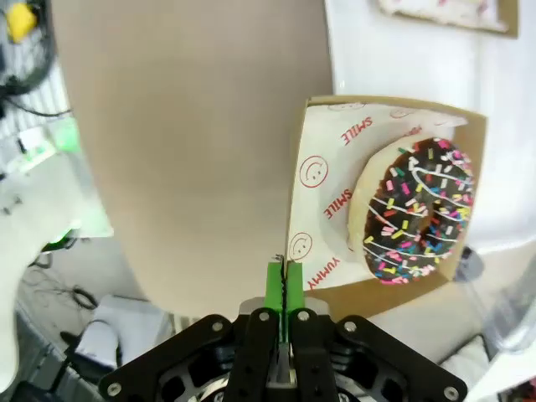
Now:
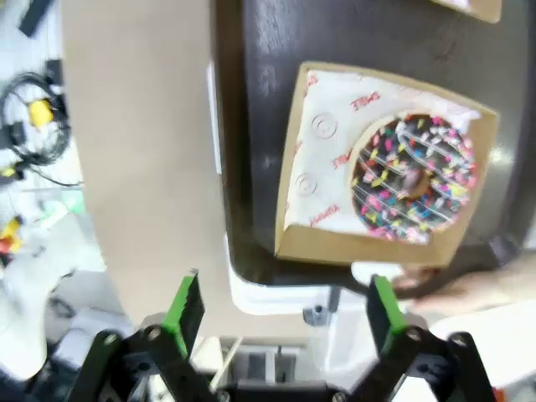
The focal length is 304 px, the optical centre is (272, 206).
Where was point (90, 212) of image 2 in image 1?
[73, 116]
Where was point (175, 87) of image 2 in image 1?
out of view
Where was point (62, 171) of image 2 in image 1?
[49, 96]
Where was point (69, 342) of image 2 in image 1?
[91, 336]
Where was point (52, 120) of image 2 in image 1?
[34, 26]
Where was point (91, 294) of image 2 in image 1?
[113, 280]
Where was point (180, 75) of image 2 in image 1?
out of view
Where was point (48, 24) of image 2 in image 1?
out of view
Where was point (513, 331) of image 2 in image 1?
out of view
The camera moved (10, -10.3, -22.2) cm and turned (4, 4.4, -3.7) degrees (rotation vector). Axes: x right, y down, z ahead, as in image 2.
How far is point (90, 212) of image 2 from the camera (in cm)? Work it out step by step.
In image 1: (73, 116)
Lens distortion: too large to triangulate
Depth: about 48.2 cm
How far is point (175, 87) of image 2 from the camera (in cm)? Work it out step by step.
In image 1: out of view, so can't triangulate
Depth: about 38.8 cm
